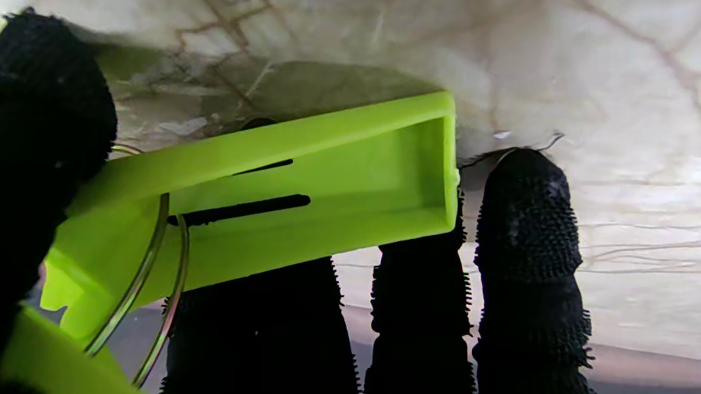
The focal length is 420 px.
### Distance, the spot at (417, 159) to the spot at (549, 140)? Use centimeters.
~2.5 centimeters

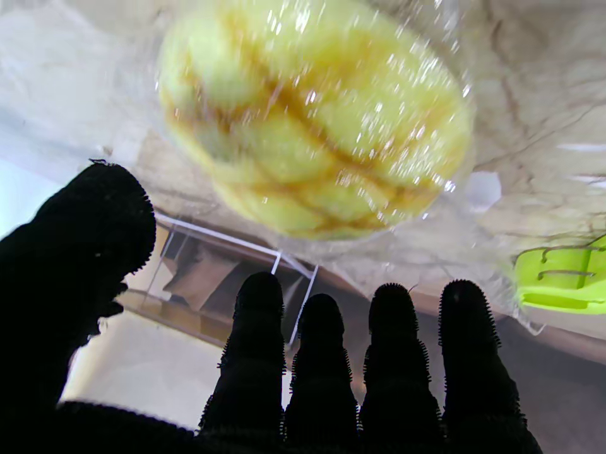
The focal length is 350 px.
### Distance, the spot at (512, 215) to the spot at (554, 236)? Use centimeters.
~3.3 centimeters

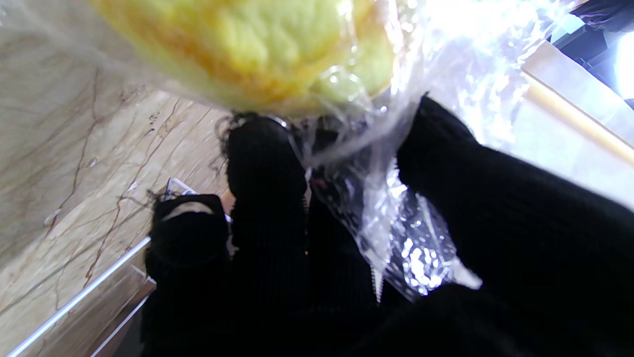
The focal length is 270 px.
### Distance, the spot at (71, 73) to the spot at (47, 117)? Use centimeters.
~2.2 centimeters

